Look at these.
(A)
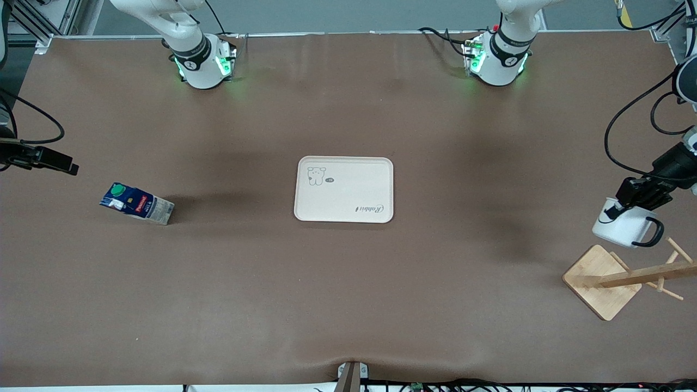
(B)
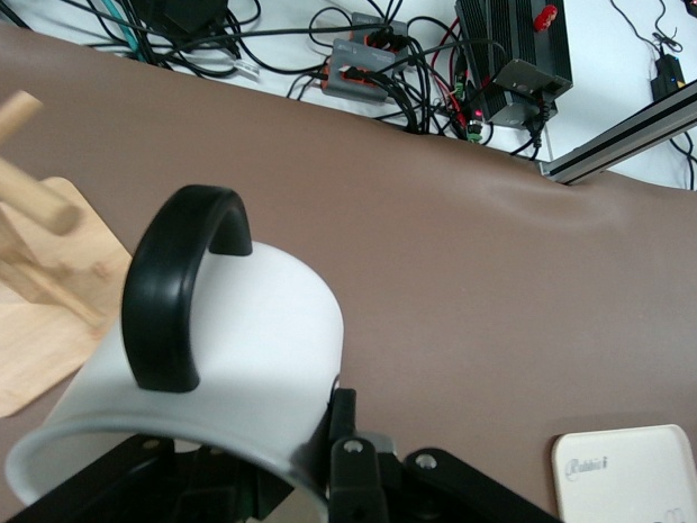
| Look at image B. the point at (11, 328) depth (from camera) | 14.6 in. |
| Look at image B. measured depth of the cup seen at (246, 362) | 5.1 in. |
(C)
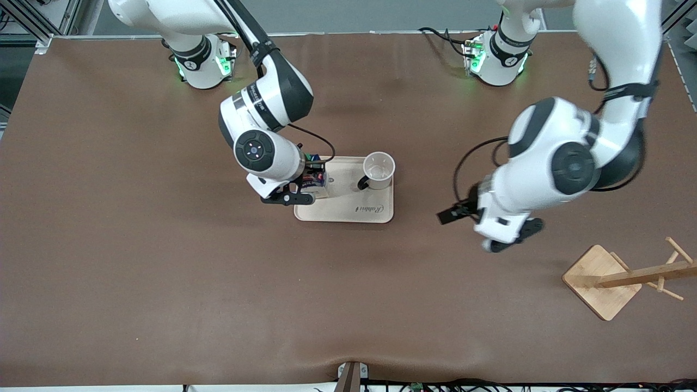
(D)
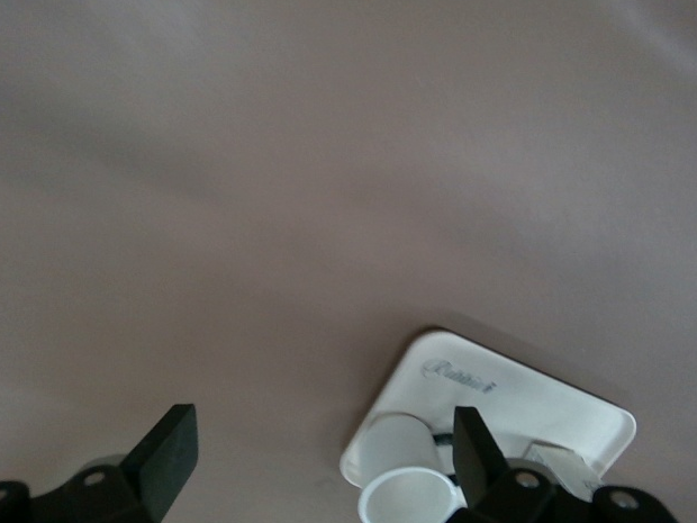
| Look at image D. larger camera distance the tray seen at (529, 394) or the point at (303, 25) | The tray seen at (529, 394). |
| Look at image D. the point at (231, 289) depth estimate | 16.8 in. |
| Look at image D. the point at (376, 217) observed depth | 16.2 in. |
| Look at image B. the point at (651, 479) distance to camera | 25.6 in. |
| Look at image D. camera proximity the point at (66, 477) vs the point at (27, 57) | The point at (27, 57). |
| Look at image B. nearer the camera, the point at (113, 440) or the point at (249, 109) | The point at (113, 440). |
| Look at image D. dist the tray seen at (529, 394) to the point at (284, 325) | 11.2 in. |
